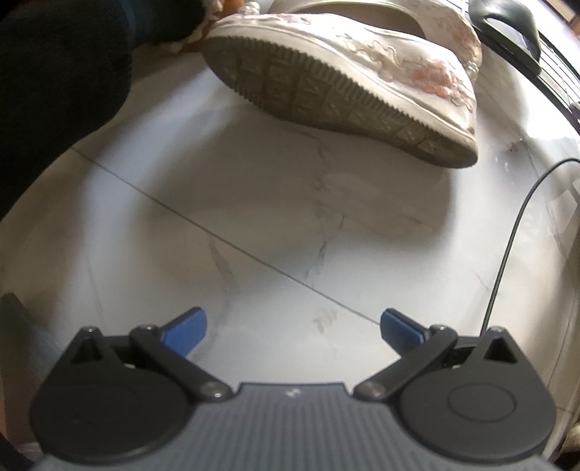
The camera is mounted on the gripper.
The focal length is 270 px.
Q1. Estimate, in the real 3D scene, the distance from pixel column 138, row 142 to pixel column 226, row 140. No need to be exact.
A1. I'd say 9 cm.

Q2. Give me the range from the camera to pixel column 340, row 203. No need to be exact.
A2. Maybe 20 cm.

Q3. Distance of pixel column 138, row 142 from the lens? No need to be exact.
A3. Close to 20 cm.

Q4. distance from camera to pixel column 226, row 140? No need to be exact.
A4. Somewhere near 21 cm.

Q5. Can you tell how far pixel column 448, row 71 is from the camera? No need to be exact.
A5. It's roughly 16 cm from the lens.

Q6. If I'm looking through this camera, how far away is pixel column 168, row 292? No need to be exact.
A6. Maybe 19 cm.

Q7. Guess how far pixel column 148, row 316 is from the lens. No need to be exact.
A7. Somewhere near 18 cm.

